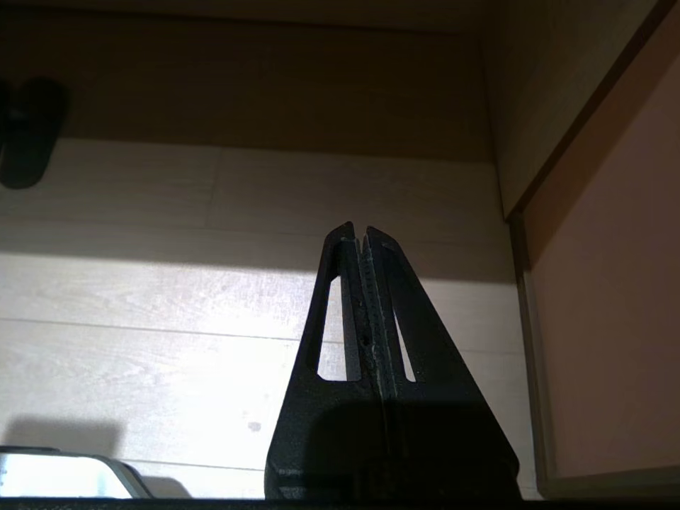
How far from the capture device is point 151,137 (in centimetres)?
92.0

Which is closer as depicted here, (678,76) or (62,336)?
(678,76)

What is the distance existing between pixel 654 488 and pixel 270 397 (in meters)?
0.48

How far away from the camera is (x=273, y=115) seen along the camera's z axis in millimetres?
963

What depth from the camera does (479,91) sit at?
1015 mm

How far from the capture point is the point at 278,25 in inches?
42.74

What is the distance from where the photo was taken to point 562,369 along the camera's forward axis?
2.157 feet

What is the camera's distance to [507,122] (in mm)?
879

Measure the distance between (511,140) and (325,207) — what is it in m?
0.36

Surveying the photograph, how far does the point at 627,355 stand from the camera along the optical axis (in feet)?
1.71

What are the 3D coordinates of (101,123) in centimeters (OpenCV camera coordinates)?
(-49.3, -27.1, 93.1)

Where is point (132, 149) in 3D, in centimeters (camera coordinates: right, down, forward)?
(-41.6, -21.2, 90.7)

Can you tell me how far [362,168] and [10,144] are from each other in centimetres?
70.4

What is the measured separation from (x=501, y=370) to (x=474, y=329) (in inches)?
3.02

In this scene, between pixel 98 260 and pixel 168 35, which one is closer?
pixel 98 260

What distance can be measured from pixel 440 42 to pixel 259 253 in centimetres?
68.1

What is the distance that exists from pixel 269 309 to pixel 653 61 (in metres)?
0.61

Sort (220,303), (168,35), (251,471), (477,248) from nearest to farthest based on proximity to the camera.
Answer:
(251,471) → (220,303) → (477,248) → (168,35)

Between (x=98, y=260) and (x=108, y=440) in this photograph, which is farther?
(x=98, y=260)

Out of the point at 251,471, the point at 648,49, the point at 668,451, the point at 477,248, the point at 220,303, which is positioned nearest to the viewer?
the point at 668,451

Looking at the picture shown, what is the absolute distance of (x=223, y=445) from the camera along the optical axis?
2.202 feet

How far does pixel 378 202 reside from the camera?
87.6 centimetres

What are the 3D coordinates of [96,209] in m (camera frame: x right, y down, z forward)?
(-0.454, -0.085, 0.840)
